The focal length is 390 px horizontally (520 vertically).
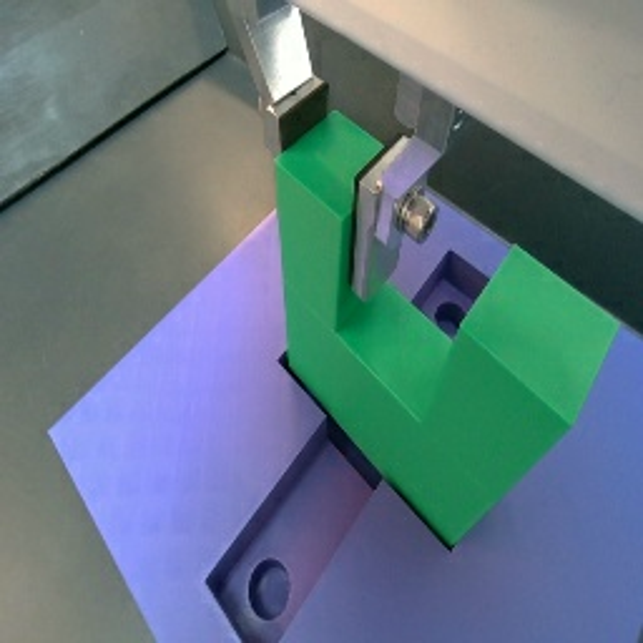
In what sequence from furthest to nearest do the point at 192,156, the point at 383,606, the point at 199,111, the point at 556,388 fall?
the point at 199,111
the point at 192,156
the point at 383,606
the point at 556,388

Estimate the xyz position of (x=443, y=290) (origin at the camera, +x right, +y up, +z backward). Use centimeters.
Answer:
(7.9, 1.4, -24.1)

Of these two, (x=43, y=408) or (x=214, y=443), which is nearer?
(x=214, y=443)

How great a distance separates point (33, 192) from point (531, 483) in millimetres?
421

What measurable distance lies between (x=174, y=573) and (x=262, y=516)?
41mm

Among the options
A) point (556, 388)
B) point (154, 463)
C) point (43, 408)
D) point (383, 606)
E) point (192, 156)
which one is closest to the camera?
point (556, 388)

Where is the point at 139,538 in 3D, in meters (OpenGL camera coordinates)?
(-0.075, -0.070, -0.168)

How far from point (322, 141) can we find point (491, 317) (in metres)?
0.070

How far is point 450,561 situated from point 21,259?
0.354 meters

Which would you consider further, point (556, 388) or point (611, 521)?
point (611, 521)

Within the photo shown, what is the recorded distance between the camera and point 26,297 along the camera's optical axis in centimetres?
30.1

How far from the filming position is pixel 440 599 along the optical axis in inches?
6.02

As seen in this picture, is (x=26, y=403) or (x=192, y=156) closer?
(x=26, y=403)

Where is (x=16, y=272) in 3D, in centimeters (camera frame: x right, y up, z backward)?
(-24.0, 2.9, -31.3)

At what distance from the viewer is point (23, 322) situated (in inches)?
11.43

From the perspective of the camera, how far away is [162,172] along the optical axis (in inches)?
14.09

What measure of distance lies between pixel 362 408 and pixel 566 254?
0.675ft

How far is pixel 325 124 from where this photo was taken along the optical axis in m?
0.137

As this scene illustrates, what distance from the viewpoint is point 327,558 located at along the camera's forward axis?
0.591ft

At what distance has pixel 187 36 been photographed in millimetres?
420

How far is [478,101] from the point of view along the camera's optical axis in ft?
0.233

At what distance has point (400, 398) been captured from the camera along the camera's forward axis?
142mm

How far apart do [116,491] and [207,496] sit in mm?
42
